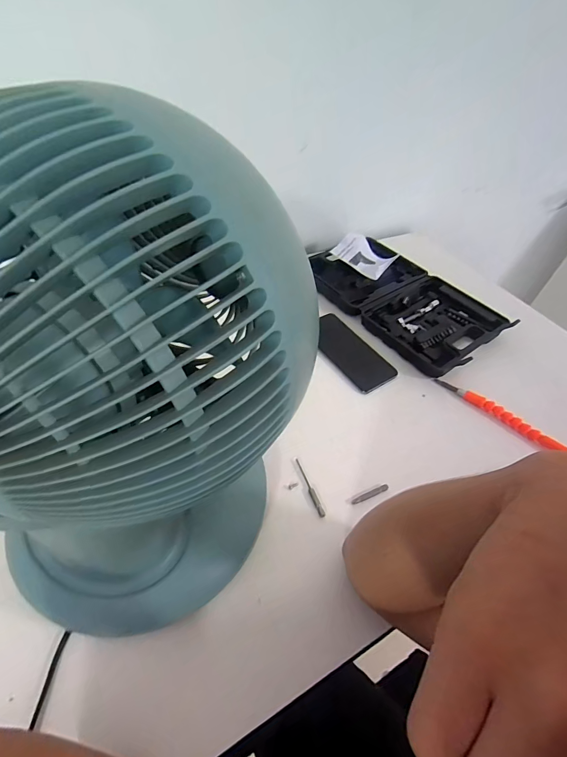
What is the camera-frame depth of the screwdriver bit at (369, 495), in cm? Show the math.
Edges: (349, 503), (388, 485)
True size parallel to the image plane ≈ 5.0 cm
Size in the image = sqrt((388 - 349)^2 + (503 - 485)^2) = 43 px
Focal length ≈ 360 px
Depth = focal length * true size / size in the image = 360 * 5.0 / 43 = 41.9 cm
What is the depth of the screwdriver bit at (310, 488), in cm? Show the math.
Edges: (294, 458), (324, 517)
True size parallel to the image plane ≈ 7.7 cm
Size in the image = sqrt((324 - 294)^2 + (517 - 458)^2) = 66 px
Depth = focal length * true size / size in the image = 360 * 7.7 / 66 = 42.0 cm
